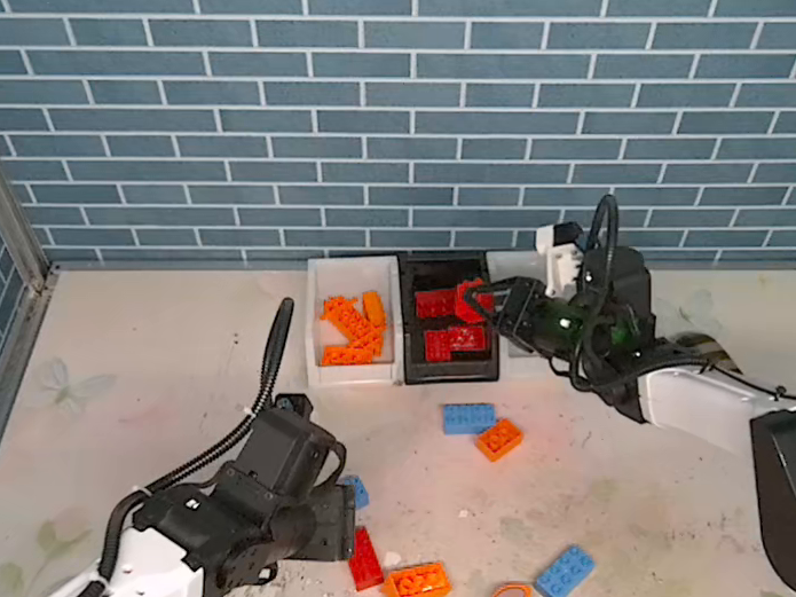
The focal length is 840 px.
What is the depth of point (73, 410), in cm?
108.4
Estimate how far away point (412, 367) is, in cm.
106.2
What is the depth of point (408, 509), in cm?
98.8
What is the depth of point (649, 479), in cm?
101.7
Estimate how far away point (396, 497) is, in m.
1.00
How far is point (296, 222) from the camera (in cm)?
121.5
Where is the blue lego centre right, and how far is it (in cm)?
(572, 570), 92.5 cm
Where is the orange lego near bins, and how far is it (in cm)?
(501, 439), 103.3 cm
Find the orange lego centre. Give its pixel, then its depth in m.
(406, 589), 0.895 m
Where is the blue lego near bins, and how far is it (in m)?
(473, 417), 1.047 m
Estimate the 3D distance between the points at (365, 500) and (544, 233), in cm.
36.9
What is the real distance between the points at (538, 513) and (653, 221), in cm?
48.2
